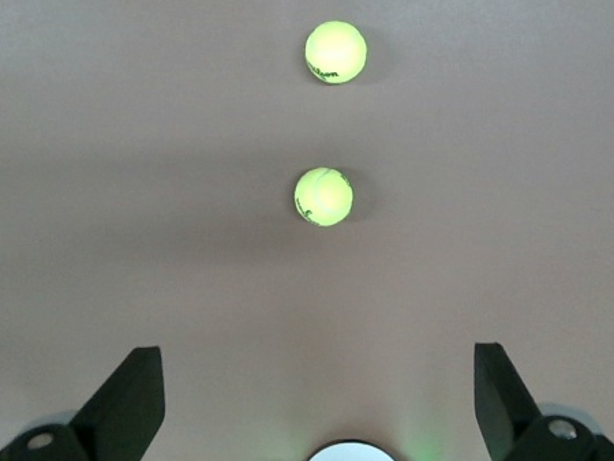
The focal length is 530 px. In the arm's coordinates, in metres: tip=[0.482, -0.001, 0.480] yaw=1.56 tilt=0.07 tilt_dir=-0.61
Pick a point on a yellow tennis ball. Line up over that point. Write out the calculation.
Yellow tennis ball: pixel (337, 44)
Going straight down, the gripper lands at: (357, 140)
Gap right in the image ≈ -0.019 m
Gap up in the image ≈ 0.112 m
Image right, in the arm's axes = (cos(yaw), sin(yaw)) = (cos(1.56), sin(1.56)) = (0.011, 1.000)
Image up, in the arm's axes = (-sin(yaw), cos(yaw)) = (-1.000, 0.011)
Move = gap right * image right + gap up * image up = -0.019 * (0.011, 1.000) + 0.112 * (-1.000, 0.011) = (-0.112, -0.018) m
New position = tip + move = (0.482, -0.001) + (-0.112, -0.018) = (0.370, -0.019) m
Distance to move = sqrt((-0.112)^2 + (-0.018)^2) = 0.113 m
Lined up to begin with (within 0.02 m)? 0.113 >= 0.02, so no
